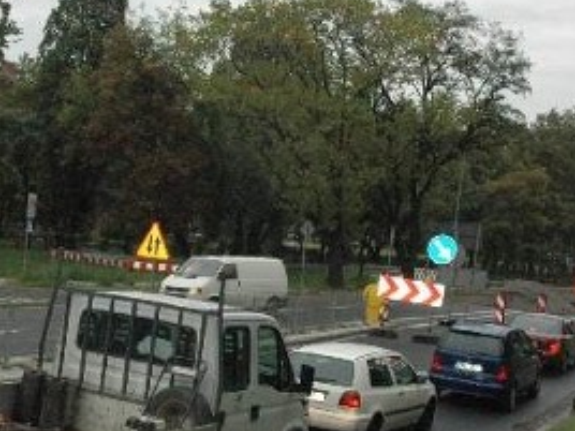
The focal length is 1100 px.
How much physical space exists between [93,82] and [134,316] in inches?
1922

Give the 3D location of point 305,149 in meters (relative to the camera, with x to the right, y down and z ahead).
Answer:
(0.84, -3.24, 54.18)

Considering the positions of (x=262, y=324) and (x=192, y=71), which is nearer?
(x=262, y=324)

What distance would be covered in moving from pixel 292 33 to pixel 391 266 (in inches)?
1171

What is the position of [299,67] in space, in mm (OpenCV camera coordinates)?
(532, -7445, 56057)

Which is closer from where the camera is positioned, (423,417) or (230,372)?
(230,372)

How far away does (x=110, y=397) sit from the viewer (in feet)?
32.2

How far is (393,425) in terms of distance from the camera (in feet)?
51.9

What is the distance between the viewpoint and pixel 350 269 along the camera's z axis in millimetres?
80335

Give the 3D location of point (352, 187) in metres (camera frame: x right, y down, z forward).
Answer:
(3.13, -1.35, 54.63)

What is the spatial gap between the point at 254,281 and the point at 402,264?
1200 inches

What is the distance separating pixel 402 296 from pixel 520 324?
3088 mm

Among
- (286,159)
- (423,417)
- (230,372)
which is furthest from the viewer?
(286,159)

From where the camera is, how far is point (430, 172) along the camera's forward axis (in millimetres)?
61202

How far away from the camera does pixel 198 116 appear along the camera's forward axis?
58013mm

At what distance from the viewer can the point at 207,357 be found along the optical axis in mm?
9684

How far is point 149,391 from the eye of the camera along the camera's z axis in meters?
9.82

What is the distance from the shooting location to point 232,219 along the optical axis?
66162 millimetres

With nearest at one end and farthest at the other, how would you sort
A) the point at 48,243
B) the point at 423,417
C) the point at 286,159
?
the point at 423,417
the point at 286,159
the point at 48,243

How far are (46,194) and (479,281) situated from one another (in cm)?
2545

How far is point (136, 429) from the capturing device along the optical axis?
910 centimetres

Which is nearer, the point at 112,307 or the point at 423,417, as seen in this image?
the point at 112,307

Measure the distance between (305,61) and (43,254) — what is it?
57.6ft
